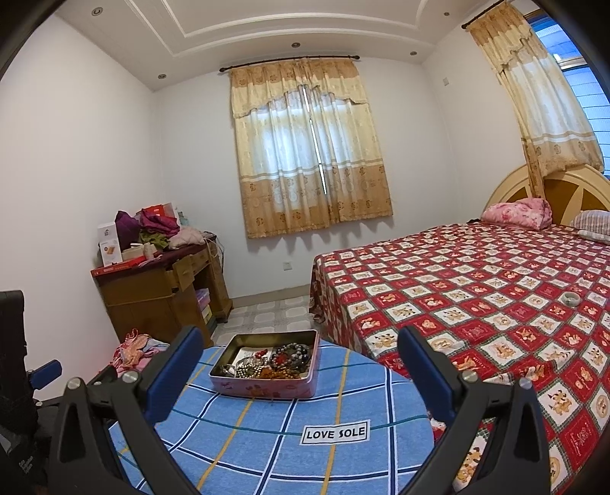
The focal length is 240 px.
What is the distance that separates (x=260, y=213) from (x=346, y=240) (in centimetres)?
90.2

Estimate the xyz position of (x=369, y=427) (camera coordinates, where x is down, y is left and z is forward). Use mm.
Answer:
(229, -98, 249)

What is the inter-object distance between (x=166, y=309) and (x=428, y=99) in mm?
3381

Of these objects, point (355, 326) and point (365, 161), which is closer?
point (355, 326)

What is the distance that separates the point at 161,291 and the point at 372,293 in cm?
108.7

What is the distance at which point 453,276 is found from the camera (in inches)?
27.78

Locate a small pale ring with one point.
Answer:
(571, 299)

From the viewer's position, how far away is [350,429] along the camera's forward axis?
25.8 centimetres

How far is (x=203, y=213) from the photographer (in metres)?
2.17

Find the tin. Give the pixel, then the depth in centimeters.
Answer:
(263, 388), 35.6 centimeters

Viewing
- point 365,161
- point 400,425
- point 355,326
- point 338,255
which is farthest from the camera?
point 365,161

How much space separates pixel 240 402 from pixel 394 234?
2.36m

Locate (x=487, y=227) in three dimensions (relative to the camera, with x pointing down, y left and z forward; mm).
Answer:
(-241, -1419, 1311)

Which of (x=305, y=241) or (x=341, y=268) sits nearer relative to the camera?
(x=341, y=268)

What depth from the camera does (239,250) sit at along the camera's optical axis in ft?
7.50

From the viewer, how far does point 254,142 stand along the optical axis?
204.1 centimetres

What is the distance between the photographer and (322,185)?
7.095ft

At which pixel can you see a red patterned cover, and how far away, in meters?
(477,286), 0.581 meters

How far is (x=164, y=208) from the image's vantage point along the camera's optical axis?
1.76 meters

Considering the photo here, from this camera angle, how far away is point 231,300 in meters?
2.38
